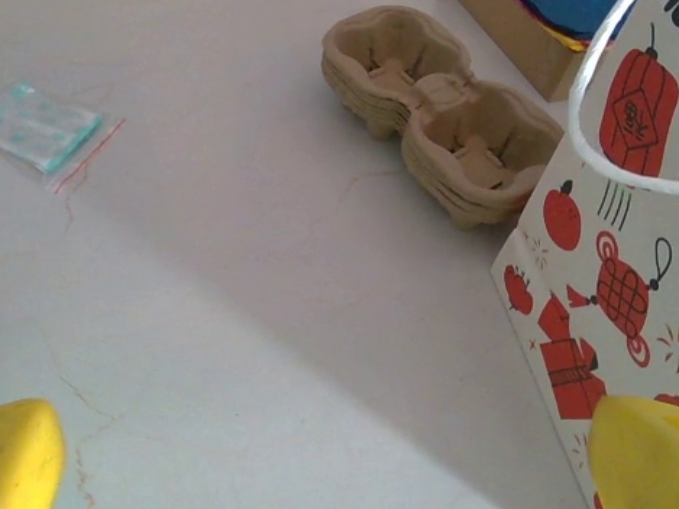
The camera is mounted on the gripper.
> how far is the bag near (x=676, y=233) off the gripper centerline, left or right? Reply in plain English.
Best guess: 145 millimeters to the right.
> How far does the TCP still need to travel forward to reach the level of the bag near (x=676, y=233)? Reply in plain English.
Approx. 136 millimeters.
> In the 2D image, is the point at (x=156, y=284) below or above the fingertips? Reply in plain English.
The point at (x=156, y=284) appears above the fingertips in the 2D image.
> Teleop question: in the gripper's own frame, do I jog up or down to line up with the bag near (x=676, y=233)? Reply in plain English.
Go down.
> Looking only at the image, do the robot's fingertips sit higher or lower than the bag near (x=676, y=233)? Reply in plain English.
In the image, the robot's fingertips appear lower than the bag near (x=676, y=233).
